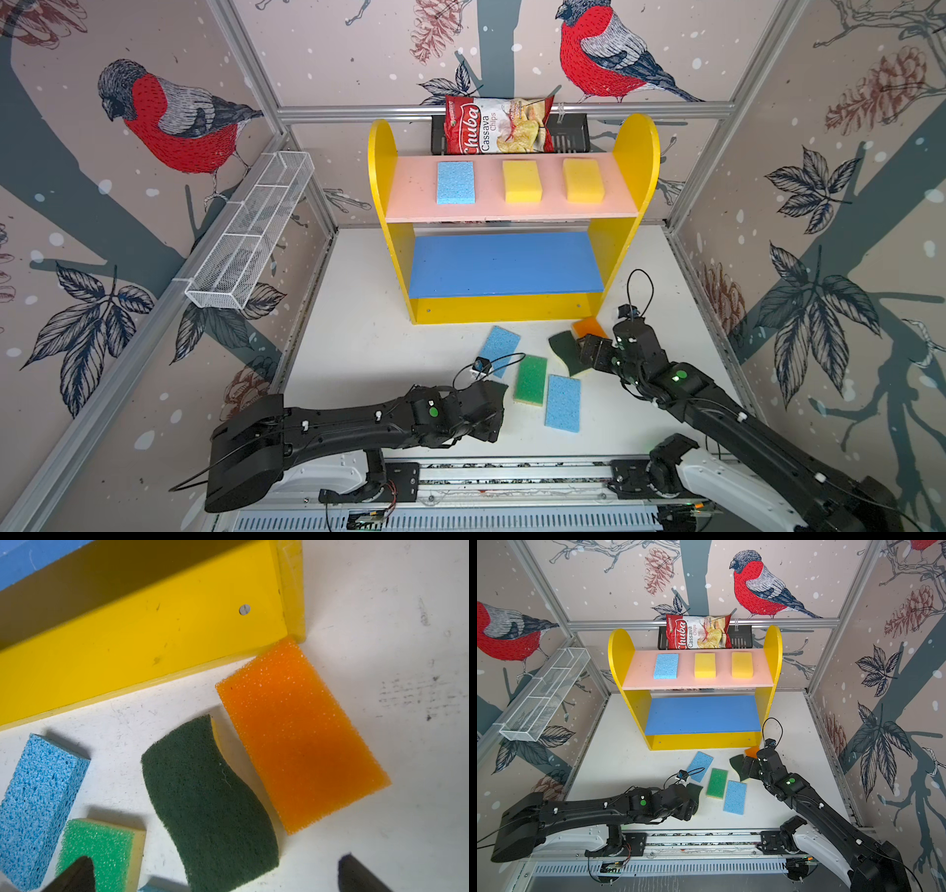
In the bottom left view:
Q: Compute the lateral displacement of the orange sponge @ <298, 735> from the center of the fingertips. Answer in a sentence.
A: For the fingers to line up with the orange sponge @ <298, 735>, the hand should shift 0.06 m to the right.
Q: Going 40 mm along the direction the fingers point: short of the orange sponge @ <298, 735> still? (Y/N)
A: Y
